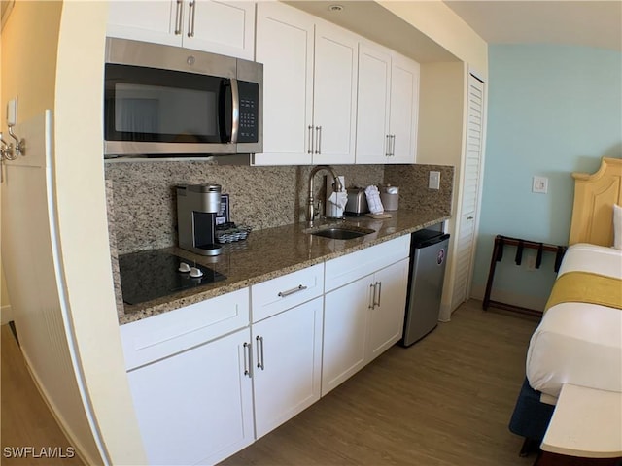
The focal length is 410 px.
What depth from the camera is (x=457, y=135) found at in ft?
10.6

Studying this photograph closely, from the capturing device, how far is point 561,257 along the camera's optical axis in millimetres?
3412

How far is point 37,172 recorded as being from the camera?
1.19m

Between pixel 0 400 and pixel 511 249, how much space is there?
12.9 ft

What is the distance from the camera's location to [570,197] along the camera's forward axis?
3.41 meters

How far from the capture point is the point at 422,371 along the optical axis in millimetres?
2676

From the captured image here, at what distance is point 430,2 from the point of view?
2.49 m

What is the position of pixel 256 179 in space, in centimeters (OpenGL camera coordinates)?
(-33, 32, -244)

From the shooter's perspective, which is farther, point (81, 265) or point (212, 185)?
point (212, 185)

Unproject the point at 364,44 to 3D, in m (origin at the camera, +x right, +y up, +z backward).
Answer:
(0.34, 1.20, -2.59)

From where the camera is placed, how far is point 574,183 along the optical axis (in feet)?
11.0

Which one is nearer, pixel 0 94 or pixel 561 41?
pixel 0 94

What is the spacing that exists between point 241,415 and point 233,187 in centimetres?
119

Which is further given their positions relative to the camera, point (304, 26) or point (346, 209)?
point (346, 209)

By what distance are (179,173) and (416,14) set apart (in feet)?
5.29

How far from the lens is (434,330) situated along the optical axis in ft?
10.8

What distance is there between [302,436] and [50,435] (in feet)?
4.12

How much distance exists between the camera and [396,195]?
339 centimetres

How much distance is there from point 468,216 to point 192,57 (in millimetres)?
2743

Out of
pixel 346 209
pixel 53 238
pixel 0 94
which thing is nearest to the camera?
pixel 53 238

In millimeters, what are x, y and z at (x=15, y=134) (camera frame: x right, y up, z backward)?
(-1101, 367, -1521)

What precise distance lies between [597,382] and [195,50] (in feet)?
6.97

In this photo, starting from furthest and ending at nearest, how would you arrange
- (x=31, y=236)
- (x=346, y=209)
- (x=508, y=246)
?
(x=508, y=246) → (x=346, y=209) → (x=31, y=236)
